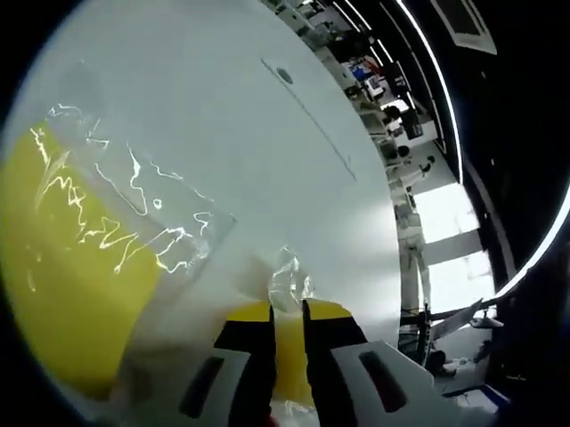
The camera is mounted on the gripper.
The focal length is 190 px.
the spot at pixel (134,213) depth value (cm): 7.5
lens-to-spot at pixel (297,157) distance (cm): 21.5
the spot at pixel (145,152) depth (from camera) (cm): 8.5
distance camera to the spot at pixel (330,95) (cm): 47.6
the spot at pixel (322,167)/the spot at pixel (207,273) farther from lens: spot at pixel (322,167)
